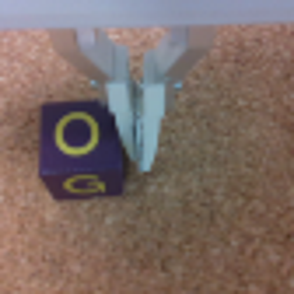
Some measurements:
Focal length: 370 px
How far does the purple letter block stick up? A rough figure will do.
Around 0.04 m.
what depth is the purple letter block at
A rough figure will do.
Around 0.15 m.
